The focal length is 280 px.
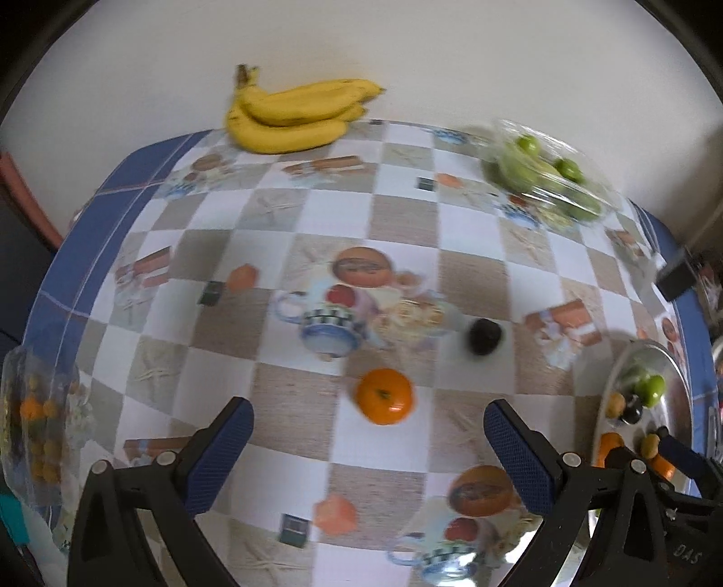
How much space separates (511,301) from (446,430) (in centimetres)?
12.3

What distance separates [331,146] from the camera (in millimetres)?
308

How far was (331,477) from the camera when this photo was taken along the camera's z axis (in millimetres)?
162

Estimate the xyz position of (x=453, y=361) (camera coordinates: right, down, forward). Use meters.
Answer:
(0.064, 0.032, 0.197)

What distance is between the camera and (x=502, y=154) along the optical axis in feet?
0.844

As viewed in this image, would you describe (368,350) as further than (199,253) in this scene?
No

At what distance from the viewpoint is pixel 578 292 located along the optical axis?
22.5 centimetres

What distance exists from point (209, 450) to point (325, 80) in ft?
1.421

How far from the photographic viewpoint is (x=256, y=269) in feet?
0.739

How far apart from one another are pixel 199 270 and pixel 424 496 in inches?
10.40

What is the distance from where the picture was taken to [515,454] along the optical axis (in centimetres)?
7.2

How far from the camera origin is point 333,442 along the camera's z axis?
0.565ft

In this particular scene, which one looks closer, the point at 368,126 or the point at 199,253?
the point at 199,253

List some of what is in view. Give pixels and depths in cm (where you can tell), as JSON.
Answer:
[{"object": "dark plum", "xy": [484, 337], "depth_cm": 18.5}, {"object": "steel bowl", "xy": [678, 379]}, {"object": "orange", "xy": [384, 396], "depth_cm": 15.9}]

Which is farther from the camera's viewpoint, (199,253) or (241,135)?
(241,135)

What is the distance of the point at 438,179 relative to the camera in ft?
0.916

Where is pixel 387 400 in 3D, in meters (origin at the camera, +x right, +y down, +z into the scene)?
(0.012, 0.049, 0.158)

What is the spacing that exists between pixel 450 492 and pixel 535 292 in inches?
7.29
